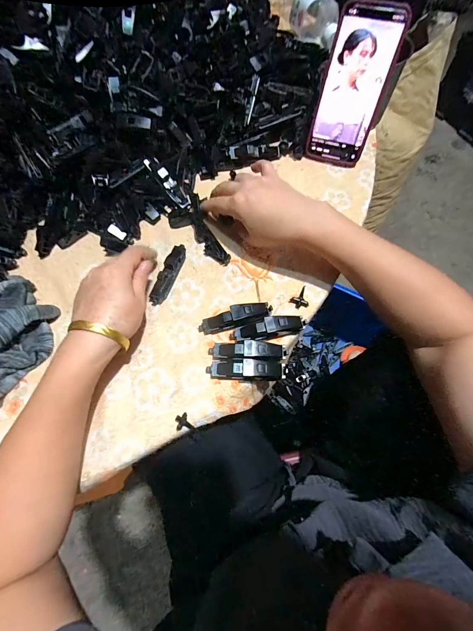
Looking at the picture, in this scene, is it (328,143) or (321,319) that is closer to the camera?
(328,143)

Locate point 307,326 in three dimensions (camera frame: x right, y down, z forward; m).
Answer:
(0.267, 0.040, 1.106)

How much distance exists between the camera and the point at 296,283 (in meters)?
0.35

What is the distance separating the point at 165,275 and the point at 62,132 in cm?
20.7

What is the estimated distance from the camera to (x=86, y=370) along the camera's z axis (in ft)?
0.83

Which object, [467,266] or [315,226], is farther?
[467,266]

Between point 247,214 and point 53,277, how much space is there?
250 mm

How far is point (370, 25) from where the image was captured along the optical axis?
33.1cm

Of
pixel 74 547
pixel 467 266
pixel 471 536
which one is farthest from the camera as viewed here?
pixel 467 266

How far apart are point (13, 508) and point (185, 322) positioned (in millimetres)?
212

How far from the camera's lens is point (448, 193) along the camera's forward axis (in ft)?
3.92

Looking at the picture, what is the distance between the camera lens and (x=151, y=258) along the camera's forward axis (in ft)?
1.09

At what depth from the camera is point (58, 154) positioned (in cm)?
33.3

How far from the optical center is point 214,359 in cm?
32.1

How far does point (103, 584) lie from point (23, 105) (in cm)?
115.2

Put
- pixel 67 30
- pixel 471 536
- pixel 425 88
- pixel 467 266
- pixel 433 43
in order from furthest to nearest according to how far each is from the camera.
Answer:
pixel 467 266
pixel 425 88
pixel 433 43
pixel 67 30
pixel 471 536

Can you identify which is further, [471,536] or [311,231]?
[311,231]

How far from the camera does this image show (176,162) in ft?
1.28

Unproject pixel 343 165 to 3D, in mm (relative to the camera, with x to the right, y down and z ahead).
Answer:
(150, -211, 413)

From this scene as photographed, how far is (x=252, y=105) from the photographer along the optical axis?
399 mm

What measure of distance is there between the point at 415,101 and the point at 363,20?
572mm

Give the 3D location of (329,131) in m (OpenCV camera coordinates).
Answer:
(0.125, -0.248, 0.397)

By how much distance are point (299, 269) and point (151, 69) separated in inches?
12.02
